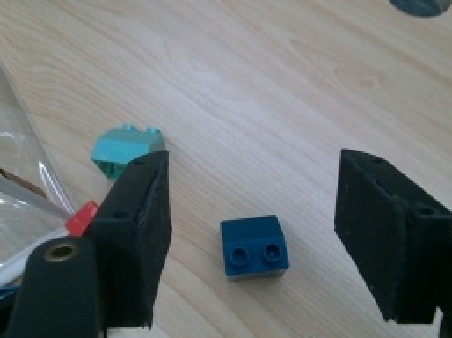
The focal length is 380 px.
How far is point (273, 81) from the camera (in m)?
0.265
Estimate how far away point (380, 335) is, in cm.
19.8
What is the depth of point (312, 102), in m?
0.257
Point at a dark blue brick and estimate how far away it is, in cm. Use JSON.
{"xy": [254, 247], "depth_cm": 19.1}
